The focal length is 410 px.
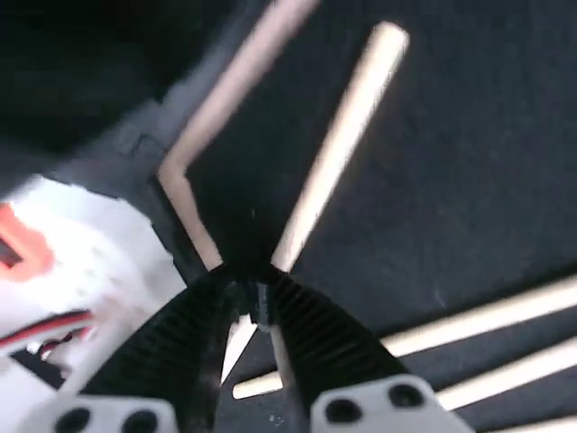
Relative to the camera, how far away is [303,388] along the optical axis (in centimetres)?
8.2

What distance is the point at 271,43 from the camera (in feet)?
0.286

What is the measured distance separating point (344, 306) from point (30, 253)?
0.089m

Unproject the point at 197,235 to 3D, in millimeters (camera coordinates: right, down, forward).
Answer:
(-26, 8, 123)

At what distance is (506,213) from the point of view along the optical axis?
0.321 feet

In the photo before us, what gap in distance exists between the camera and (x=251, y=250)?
122mm

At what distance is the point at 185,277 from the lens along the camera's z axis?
5.14 inches

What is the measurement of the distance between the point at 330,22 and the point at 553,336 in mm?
105

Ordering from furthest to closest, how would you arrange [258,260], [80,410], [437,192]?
[258,260] → [437,192] → [80,410]

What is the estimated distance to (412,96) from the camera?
8.7cm

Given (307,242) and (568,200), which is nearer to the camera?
(568,200)

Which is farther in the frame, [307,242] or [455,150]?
[307,242]

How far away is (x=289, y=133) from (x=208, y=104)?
0.068ft

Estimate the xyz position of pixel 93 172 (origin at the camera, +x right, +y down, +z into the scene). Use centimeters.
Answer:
(-5.2, -1.0, 11.2)

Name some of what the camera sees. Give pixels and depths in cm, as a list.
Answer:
- chopstick (342, 136): 9.6 cm

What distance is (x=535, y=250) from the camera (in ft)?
0.334

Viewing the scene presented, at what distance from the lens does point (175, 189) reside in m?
0.115

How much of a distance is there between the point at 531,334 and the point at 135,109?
0.124 meters
